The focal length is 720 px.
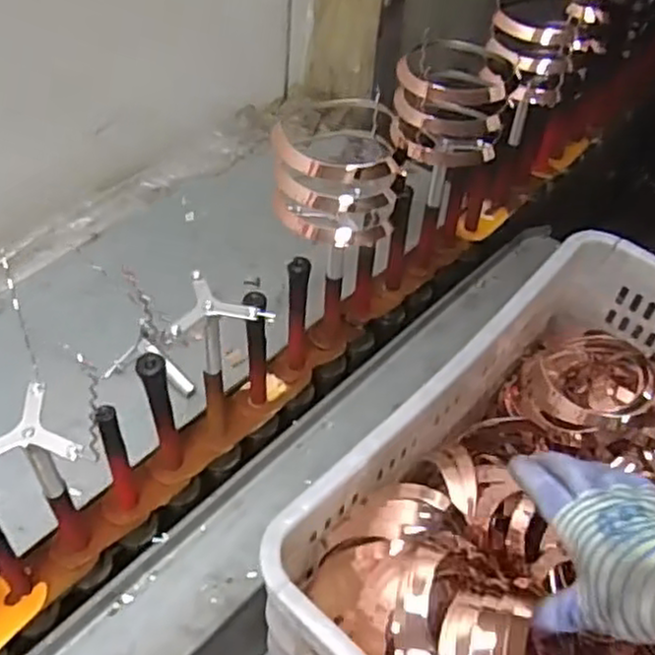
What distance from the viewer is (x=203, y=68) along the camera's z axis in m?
0.940

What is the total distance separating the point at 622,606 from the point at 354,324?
16.44 inches

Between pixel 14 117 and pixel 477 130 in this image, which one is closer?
pixel 477 130

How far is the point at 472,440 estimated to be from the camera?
0.795 meters

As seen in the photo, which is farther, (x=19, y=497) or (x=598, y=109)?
(x=598, y=109)

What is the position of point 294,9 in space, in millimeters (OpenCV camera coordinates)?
(-46, -439, 981)

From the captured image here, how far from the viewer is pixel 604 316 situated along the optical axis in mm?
825

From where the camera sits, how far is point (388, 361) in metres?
0.775

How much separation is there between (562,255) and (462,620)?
16.28 inches

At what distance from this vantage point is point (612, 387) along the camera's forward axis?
27.29 inches

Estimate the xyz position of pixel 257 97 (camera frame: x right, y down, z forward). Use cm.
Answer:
(-10.0, -33.1, 102.5)

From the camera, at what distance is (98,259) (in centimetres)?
87.1

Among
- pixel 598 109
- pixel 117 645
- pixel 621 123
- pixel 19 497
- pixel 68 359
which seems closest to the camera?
pixel 117 645

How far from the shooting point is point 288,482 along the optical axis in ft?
2.238

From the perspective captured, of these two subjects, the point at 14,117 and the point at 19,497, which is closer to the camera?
the point at 19,497

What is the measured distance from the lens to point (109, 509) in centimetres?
61.5

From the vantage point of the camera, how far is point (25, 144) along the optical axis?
81.9cm

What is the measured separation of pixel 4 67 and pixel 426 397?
57.3cm

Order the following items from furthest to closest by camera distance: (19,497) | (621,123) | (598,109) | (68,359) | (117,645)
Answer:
(621,123) > (598,109) > (68,359) > (19,497) > (117,645)

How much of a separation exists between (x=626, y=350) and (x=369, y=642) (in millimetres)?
369

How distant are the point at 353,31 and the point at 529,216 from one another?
0.351 meters

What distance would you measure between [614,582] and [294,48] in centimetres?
83.1

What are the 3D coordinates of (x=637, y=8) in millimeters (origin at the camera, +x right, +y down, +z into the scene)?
(404, -415, 932)
